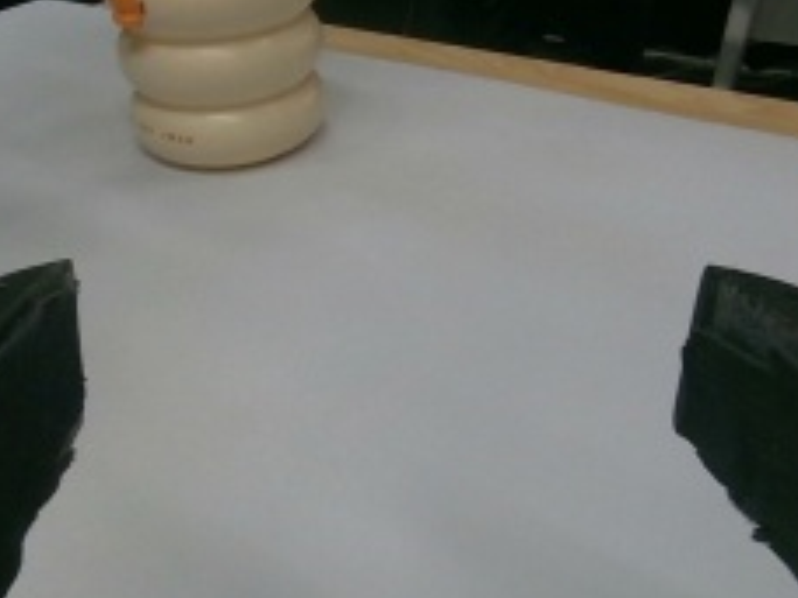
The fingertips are 0.105 m off the table.
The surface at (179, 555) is 0.000 m above the table.
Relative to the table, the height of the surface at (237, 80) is 0.048 m.
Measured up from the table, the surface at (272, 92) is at 0.038 m.
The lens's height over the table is 0.174 m.
